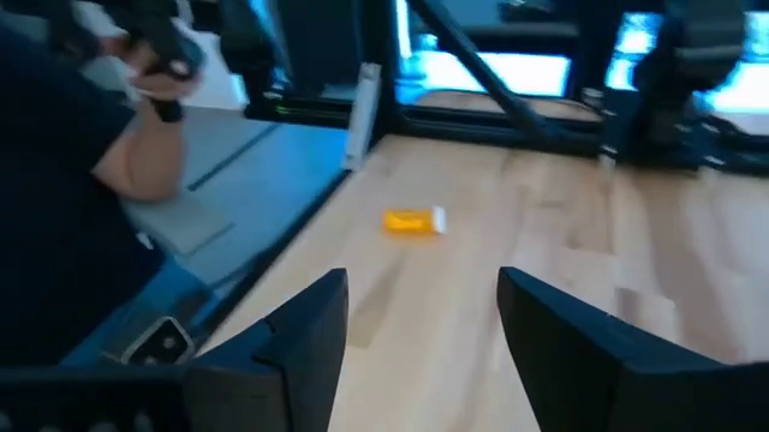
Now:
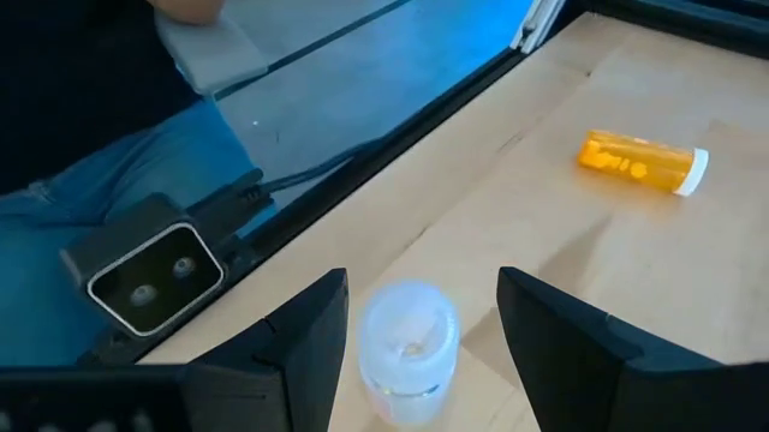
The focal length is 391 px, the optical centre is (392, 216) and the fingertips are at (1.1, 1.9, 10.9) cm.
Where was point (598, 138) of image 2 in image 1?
[391, 212]
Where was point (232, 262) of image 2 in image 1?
[194, 338]
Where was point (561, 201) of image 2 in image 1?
[379, 252]
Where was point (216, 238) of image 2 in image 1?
[185, 323]
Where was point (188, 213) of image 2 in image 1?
[168, 311]
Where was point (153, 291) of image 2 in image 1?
[153, 358]
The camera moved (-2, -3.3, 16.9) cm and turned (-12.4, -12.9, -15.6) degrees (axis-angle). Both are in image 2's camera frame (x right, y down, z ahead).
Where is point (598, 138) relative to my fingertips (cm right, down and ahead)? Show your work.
In image 1: (391, 212)
Lens distortion: small
Without the rotation = (391, 212) rotated by (12.4, 12.9, 15.6) degrees = (494, 138)
Shift in x = 494 - 598 = -104 px
Pixels from centre = 494 - 392 = 102 px
Depth = (focal length * move right - pixels from centre * move ahead) / shift = (391 * (-2) - 102 * 16.9) / (-104) = (-782 - 1723.8) / (-104) = -2505.8 / (-104) = 24.1 cm
Right of the camera ~ 12.9 cm
Down from the camera ~ -4.9 cm
From the fingertips = (right, down, depth) - fingertips = (12.9, -4.9, 24.1) - (1.1, 1.9, 10.9) = (11.8, -6.8, 13.2) cm
Would closing now pinch that exact spot? no
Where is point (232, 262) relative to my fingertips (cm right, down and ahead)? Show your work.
In image 1: (194, 338)
Lens distortion: small
Without the rotation = (194, 338) rotated by (12.4, 12.9, 15.6) degrees = (287, 205)
Shift in y = 205 - 262 = -57 px
Pixels from centre = 205 - 216 = -11 px
Depth = (focal length * move down - pixels from centre * move ahead) / shift = (391 * (-3.3) - (-11) * 16.9) / (-57) = (-1290.3 - (-185.9)) / (-57) = -1104.4 / (-57) = 19.4 cm
Right of the camera = (x - centre x) * depth / focal length = (232 - 392) * 19.4 / 391 = -7.9 cm
Down from the camera = (y - centre y) * depth / focal length = (262 - 216) * 19.4 / 391 = 2.3 cm
From the fingertips = (right, down, depth) - fingertips = (-7.9, 2.3, 19.4) - (1.1, 1.9, 10.9) = (-9.0, 0.4, 8.5) cm
Would closing now pinch that exact spot? no
